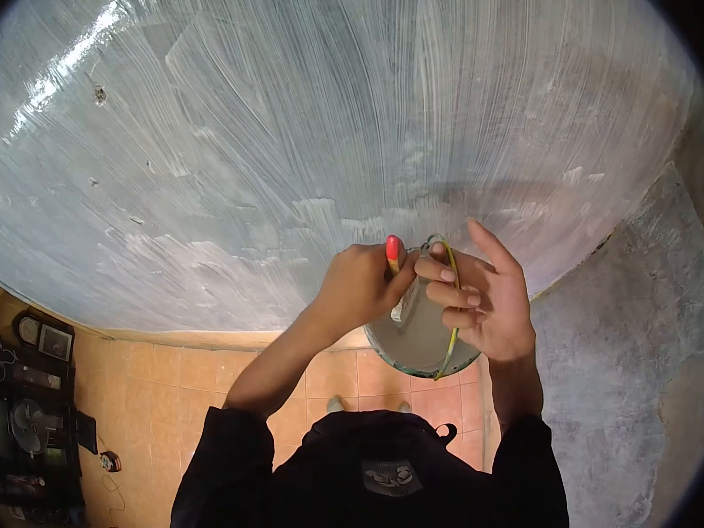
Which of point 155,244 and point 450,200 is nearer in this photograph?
point 450,200

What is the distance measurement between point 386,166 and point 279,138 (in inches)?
5.82

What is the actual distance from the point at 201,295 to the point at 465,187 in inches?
29.39

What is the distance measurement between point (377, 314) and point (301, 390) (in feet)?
4.433

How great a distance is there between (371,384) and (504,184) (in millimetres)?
1320

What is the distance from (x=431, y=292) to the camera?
0.237m

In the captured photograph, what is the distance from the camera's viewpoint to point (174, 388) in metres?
1.365

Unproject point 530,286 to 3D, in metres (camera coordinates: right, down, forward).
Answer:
(0.635, 0.074, 0.807)

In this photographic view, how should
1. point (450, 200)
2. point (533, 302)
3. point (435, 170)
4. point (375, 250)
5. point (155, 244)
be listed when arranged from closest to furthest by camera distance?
point (375, 250)
point (435, 170)
point (450, 200)
point (155, 244)
point (533, 302)

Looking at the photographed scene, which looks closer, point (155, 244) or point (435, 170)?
point (435, 170)

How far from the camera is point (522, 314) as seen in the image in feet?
0.693

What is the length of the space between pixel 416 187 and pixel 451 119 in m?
0.132

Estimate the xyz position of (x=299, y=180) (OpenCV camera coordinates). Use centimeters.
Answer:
(-7.4, -11.9, 36.9)

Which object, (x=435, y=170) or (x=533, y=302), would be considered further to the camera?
(x=533, y=302)

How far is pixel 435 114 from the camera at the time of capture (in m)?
0.275

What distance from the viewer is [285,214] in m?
0.440

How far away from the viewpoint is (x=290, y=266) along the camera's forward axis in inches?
23.69

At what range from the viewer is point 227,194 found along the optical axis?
0.379m

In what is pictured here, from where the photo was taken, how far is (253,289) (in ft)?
2.340

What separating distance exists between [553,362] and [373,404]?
3.188 ft

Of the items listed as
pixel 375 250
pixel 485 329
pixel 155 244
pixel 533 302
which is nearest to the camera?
pixel 485 329

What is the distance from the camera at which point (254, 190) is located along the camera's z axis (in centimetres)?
37.9

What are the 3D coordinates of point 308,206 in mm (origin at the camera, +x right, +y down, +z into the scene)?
(-69, -93, 422)
